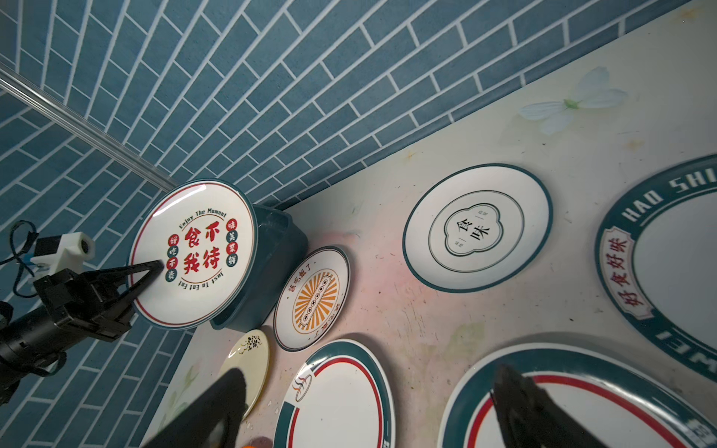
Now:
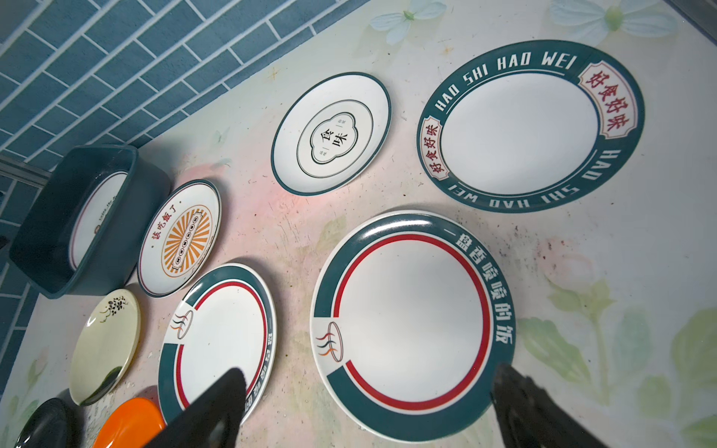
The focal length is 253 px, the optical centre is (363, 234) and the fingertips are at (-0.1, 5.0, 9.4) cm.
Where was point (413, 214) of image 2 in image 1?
[595, 357]
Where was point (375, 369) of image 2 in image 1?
out of view
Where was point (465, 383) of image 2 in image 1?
out of view
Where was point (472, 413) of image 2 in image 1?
out of view
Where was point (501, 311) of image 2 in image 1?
out of view
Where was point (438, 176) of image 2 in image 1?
[635, 312]
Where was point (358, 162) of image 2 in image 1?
[504, 263]
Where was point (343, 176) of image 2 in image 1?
[483, 276]
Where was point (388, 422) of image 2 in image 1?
out of view
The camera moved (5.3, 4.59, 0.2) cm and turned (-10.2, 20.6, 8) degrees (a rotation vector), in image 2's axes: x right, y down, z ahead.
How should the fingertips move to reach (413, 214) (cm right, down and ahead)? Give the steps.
Same point in image 1: (595, 357)
Lens distortion: small, but non-square pixels can throw off triangulation
Depth by eye ≈ 25.2 cm
Right of the camera = (x - centre x) × depth / focal length = (413 - 363) × 25.2 / 253 = 5.0 cm
Down from the camera = (y - centre y) × depth / focal length = (214 - 234) × 25.2 / 253 = -2.0 cm
Offset = (right, down, depth) - fingertips = (5.0, -2.0, 25.2) - (-0.1, 5.0, 9.4) = (5.1, -7.0, 15.8) cm
Would the fingertips close on that exact spot? no
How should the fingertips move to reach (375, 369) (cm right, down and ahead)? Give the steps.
Same point in image 1: out of view, so can't triangulate
Depth by eye ≈ 23.1 cm
Right of the camera ≈ 1.0 cm
Down from the camera ≈ 11.6 cm
Offset = (right, down, depth) - fingertips = (1.0, 11.6, 23.1) - (-0.1, 5.0, 9.4) = (1.1, 6.6, 13.7) cm
Would the fingertips close on that exact spot? no
